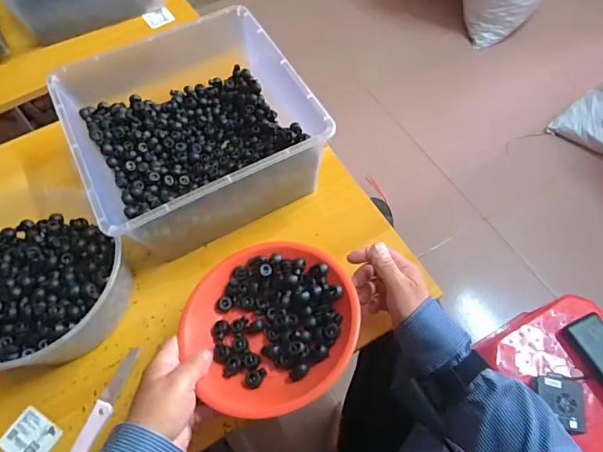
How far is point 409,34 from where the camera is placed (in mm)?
1576

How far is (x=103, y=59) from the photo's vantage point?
2.129 feet

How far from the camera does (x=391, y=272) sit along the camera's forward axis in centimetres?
49.0

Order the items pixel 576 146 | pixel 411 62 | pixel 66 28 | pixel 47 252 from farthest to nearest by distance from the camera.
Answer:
pixel 411 62 → pixel 576 146 → pixel 66 28 → pixel 47 252

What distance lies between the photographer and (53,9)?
2.771 ft

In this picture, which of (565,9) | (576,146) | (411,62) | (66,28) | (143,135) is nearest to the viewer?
(143,135)

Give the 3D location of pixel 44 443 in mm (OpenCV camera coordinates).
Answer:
(-297, 253, 541)

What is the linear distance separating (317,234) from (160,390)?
300mm

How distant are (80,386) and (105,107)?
39.1cm

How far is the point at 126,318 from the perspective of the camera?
0.602 metres

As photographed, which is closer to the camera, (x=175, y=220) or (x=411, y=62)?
(x=175, y=220)

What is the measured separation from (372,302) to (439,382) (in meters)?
0.122

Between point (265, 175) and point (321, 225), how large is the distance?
113 millimetres

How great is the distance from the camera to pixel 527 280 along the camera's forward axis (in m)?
1.100

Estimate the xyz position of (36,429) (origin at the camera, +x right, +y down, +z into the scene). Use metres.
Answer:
(-0.309, 0.239, 0.546)

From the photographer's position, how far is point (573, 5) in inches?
52.19

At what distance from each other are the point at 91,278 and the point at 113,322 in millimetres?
61

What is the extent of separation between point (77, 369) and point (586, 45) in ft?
4.711

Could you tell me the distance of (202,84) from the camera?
739 mm

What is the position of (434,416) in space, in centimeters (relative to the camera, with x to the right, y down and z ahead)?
(14.5, 20.7, 46.8)

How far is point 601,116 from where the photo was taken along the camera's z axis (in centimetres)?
113.5

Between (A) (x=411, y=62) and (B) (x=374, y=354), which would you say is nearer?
(B) (x=374, y=354)

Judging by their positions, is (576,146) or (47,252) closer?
(47,252)
